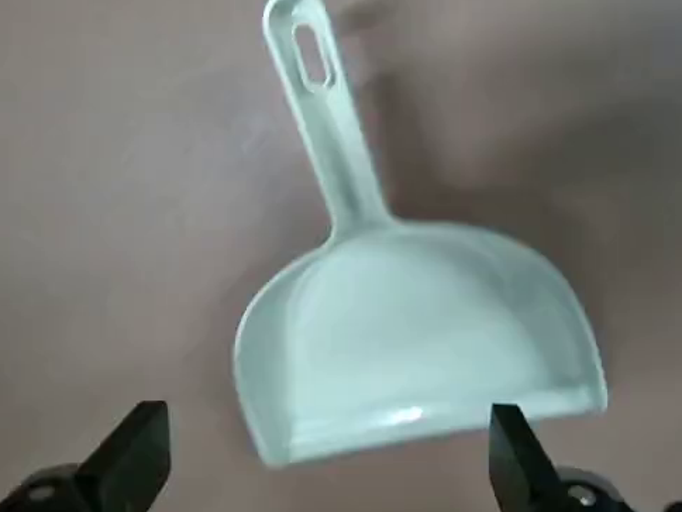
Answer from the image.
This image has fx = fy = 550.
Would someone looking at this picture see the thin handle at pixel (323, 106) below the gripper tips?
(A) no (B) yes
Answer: A
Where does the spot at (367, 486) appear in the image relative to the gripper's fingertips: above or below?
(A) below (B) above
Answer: A
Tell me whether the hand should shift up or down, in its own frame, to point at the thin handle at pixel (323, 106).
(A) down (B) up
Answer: B
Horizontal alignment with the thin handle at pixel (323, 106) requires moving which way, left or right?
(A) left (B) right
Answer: A
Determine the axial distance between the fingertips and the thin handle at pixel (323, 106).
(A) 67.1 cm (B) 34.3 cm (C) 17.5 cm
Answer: C
